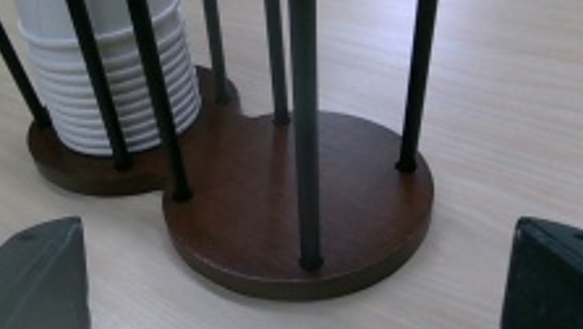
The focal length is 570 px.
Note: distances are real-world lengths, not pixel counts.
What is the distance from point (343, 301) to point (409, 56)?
0.606 ft

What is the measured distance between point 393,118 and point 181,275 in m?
0.13

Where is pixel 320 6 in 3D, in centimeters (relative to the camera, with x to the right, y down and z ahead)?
(1.9, -10.8, 40.3)

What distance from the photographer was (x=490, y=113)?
28.1cm

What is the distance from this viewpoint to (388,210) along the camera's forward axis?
0.696ft

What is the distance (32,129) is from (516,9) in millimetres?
295

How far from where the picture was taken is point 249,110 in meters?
0.30

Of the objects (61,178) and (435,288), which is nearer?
(435,288)

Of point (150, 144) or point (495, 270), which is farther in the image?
point (150, 144)

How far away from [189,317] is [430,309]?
0.08 m

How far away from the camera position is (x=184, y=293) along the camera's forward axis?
0.20 meters

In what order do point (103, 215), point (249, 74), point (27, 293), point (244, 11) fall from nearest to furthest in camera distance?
1. point (27, 293)
2. point (103, 215)
3. point (249, 74)
4. point (244, 11)

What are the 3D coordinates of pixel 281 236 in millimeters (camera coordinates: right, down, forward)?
(-4, 26, 205)

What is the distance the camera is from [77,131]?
24.9 centimetres

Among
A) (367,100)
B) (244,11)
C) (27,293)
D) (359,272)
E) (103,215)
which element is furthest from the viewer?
(244,11)

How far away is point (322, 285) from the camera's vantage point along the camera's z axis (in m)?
0.19

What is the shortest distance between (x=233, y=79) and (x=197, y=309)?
167mm

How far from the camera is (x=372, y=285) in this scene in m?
0.20

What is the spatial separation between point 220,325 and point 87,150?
4.49 inches

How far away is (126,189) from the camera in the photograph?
0.800 feet

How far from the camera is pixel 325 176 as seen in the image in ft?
0.76

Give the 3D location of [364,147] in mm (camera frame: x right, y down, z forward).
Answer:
(30, -7, 245)
